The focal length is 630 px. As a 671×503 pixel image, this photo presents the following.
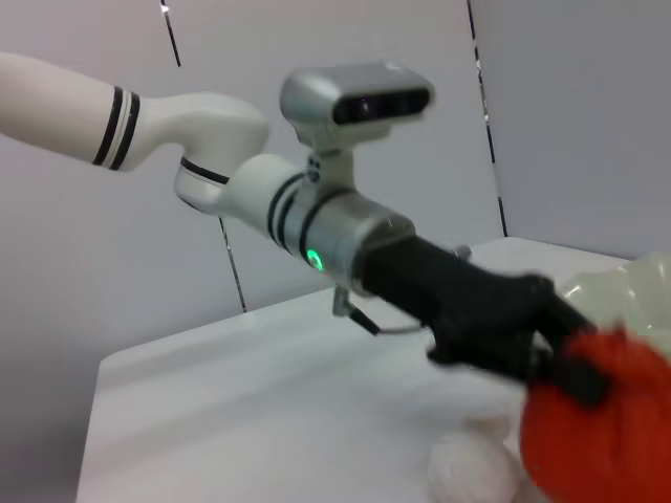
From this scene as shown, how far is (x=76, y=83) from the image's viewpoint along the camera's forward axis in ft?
1.512

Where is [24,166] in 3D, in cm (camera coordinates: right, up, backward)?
(-37.5, 10.3, -75.6)

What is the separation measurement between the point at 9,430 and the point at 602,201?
0.772 meters

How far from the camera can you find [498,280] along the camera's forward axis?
34.7cm

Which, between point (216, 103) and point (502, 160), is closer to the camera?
point (216, 103)

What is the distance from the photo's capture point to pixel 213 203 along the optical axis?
19.94 inches

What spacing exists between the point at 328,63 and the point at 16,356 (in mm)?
538

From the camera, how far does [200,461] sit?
18.93 inches

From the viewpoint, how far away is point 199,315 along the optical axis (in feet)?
2.779

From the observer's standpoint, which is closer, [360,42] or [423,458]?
[423,458]

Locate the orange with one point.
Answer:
(592, 424)

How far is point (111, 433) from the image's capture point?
56.8 centimetres

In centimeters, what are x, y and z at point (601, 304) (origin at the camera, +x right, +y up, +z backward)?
(21.0, -4.2, -51.9)

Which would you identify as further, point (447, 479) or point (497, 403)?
point (497, 403)

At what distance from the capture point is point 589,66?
694mm

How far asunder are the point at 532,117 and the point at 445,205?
0.572ft

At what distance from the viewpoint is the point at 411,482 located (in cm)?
39.8

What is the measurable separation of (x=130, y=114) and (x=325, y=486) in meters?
0.299
